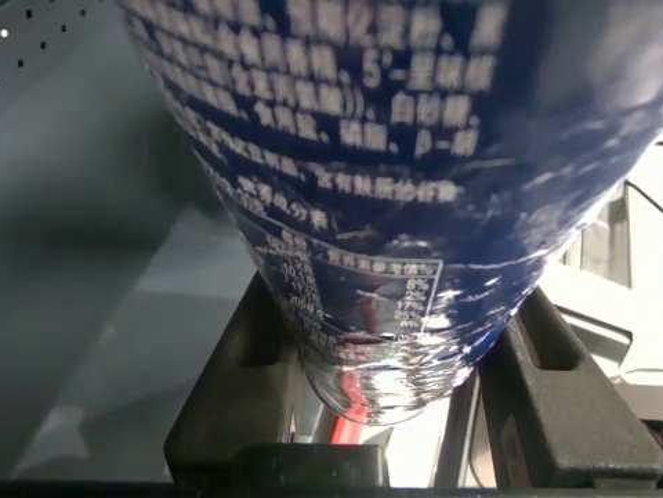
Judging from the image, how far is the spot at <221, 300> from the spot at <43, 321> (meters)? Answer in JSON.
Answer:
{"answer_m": 0.092}
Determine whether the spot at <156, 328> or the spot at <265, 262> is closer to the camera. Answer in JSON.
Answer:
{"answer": "spot at <265, 262>"}
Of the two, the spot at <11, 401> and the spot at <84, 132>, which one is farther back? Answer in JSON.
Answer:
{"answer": "spot at <84, 132>"}
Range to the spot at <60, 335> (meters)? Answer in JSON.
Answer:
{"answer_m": 0.240}
